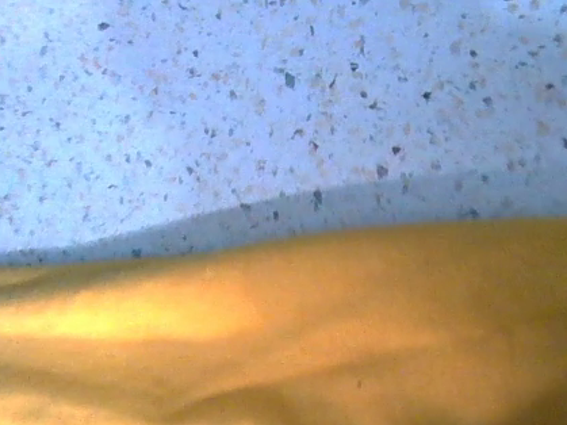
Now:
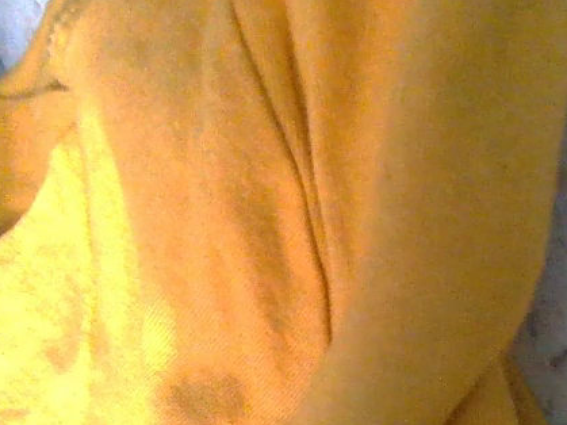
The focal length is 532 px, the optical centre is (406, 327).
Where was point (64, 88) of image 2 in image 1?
out of view
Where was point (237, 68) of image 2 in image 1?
out of view
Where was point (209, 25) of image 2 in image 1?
out of view
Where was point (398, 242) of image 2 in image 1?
out of view
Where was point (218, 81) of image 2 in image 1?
out of view
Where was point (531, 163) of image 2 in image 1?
out of view
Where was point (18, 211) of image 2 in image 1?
out of view
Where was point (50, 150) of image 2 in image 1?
out of view
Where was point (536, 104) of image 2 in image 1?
out of view
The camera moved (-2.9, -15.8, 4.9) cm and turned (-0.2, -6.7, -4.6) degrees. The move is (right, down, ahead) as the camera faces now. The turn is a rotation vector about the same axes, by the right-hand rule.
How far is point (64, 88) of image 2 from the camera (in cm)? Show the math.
In image 1: out of view, so can't triangulate
Estimated depth ≈ 12.5 cm
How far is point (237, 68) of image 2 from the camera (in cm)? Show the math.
In image 1: out of view, so can't triangulate
Estimated depth ≈ 9.8 cm
